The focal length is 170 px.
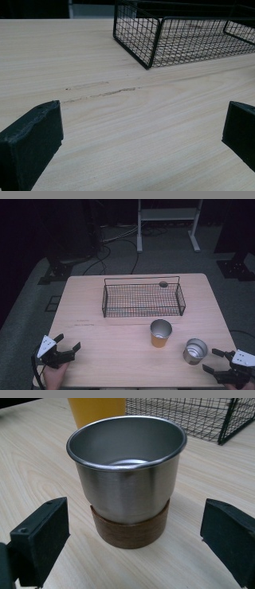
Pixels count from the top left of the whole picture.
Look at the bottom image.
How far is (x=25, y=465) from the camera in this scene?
258 millimetres

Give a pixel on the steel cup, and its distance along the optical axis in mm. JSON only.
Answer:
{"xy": [128, 478], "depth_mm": 94}

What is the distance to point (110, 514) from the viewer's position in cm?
11.9

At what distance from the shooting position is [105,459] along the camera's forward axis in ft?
0.50

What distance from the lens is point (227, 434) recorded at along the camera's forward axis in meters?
0.29

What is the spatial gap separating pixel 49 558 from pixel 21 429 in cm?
40.8

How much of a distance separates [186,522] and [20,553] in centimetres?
14.0

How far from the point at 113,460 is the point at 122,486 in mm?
66

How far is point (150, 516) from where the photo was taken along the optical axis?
0.12 m

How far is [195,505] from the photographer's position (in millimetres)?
181

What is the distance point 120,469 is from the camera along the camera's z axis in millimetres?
90

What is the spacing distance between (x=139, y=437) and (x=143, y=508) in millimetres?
68

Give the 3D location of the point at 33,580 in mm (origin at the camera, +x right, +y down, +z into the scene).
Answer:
(-37, 34, 65)

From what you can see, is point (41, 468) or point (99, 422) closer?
point (99, 422)

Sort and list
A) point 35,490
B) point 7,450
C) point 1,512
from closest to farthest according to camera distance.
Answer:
point 1,512, point 35,490, point 7,450

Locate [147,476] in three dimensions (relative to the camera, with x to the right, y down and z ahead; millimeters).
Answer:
(11, -9, 96)

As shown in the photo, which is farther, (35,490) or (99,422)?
(35,490)

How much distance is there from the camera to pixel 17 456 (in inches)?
11.08
